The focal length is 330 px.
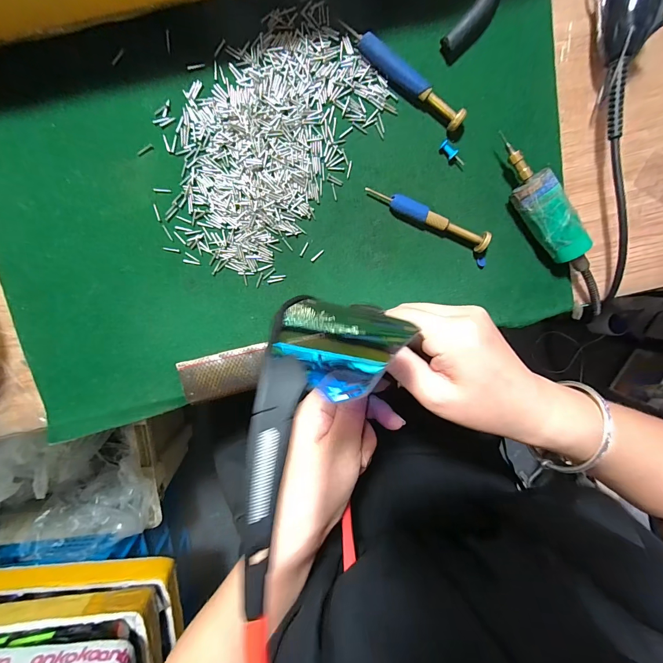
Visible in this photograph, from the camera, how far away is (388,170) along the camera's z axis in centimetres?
24.3

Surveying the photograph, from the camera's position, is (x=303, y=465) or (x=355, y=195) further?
(x=355, y=195)

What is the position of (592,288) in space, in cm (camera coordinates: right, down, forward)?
(20.4, -3.3, 25.5)

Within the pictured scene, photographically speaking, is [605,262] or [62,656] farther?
[62,656]

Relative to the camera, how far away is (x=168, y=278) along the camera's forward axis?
0.796 feet

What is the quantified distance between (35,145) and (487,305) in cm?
35.1

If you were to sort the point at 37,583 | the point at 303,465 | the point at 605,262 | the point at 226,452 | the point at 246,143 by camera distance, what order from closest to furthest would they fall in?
the point at 303,465 → the point at 246,143 → the point at 605,262 → the point at 226,452 → the point at 37,583

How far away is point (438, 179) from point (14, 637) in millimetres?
890

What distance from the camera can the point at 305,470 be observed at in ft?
0.682

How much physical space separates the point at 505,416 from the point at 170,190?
26.6 cm

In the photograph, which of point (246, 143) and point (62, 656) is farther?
point (62, 656)

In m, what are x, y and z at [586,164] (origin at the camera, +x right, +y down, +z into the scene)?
(0.197, -0.129, 0.253)

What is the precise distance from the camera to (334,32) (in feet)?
0.735

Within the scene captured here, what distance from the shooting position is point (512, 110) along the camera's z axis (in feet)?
0.791

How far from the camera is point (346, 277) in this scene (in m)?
0.252

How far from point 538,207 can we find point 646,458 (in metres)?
0.176

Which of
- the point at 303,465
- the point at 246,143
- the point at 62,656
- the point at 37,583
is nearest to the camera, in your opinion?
the point at 303,465

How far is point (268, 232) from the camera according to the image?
24.2 centimetres

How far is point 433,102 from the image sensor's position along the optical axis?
0.749 feet

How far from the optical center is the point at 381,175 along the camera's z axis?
24.3cm

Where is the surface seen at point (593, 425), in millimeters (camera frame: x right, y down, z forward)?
(158, 57, 197)

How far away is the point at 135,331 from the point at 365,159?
0.215 m

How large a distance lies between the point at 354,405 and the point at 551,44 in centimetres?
29.5
